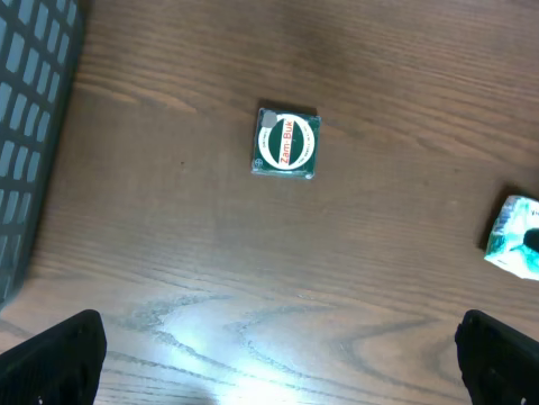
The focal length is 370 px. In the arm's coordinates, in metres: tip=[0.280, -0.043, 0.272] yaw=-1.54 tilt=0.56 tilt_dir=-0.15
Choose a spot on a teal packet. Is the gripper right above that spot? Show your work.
Teal packet: at (526, 215)
Where the gripper would land: (246, 262)
Gap right in the picture ~ 0.285 m
Gap up in the picture ~ 0.049 m
Picture right, in the arm's axes = (cos(yaw), sin(yaw)) = (cos(-1.54), sin(-1.54)) = (0.031, -1.000)
Picture up, in the arm's axes = (-sin(yaw), cos(yaw)) = (1.000, 0.031)
Move = gap right * picture right + gap up * picture up = 0.285 * (0.031, -1.000) + 0.049 * (1.000, 0.031) = (0.058, -0.283) m
Goal = tip + move = (0.280, -0.043) + (0.058, -0.283) = (0.338, -0.326) m
Length of the move = sqrt(0.058**2 + (-0.283)**2) = 0.289 m
Lined up (within 0.02 m)? 0.289 >= 0.02, so no
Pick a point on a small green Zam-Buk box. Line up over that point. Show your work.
Small green Zam-Buk box: at (289, 129)
Where the gripper would land: (246, 262)
Gap right in the picture ~ 0.040 m
Gap up in the picture ~ 0.132 m
Picture right, in the arm's axes = (cos(yaw), sin(yaw)) = (cos(-1.54), sin(-1.54)) = (0.031, -1.000)
Picture up, in the arm's axes = (-sin(yaw), cos(yaw)) = (1.000, 0.031)
Move = gap right * picture right + gap up * picture up = 0.040 * (0.031, -1.000) + 0.132 * (1.000, 0.031) = (0.133, -0.036) m
Goal = tip + move = (0.280, -0.043) + (0.133, -0.036) = (0.413, -0.079) m
Length of the move = sqrt(0.133**2 + (-0.036)**2) = 0.138 m
Lined up before moving (within 0.02 m)? 0.138 >= 0.02, so no
